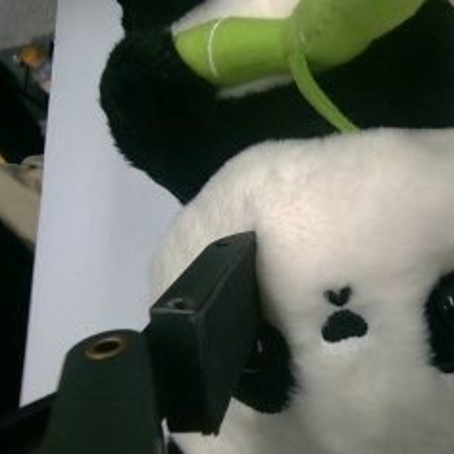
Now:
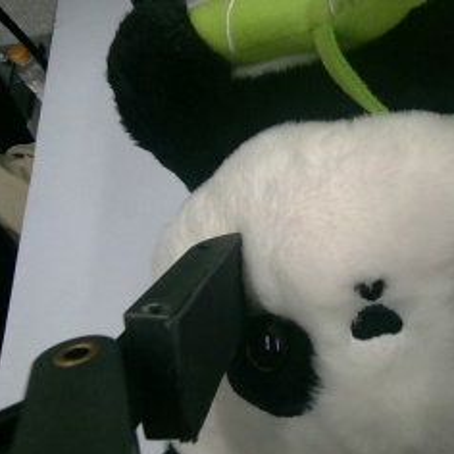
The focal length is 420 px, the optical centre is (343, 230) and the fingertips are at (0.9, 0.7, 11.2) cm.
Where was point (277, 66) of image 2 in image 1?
[258, 87]
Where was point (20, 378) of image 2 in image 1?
[47, 373]
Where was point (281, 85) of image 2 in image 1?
[262, 105]
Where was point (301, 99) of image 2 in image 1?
[281, 117]
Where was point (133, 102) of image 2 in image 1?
[125, 127]
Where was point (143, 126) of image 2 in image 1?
[135, 148]
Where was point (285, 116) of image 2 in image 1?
[267, 133]
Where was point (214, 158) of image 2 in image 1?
[201, 175]
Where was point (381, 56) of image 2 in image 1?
[353, 77]
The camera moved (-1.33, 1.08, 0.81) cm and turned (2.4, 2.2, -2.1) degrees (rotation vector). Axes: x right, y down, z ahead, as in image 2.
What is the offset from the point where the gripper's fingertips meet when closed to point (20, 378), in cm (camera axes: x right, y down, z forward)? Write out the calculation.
In image 1: (47, 373)
Lens distortion: small
With the camera's turn undone = (47, 373) rotated by (-2.4, -2.2, 2.1) degrees = (12, 386)
Parallax in x = 12 − 20 = -8 px, too small to triangulate
Estimated depth ≈ 17.3 cm
Right of the camera ≈ -13.5 cm
Down from the camera ≈ 6.2 cm
From the fingertips = (right, down, depth) − fingertips = (-13.5, 6.2, 17.3) − (0.9, 0.7, 11.2) = (-14.4, 5.5, 6.1) cm
Would closing now pinch that exact spot? no
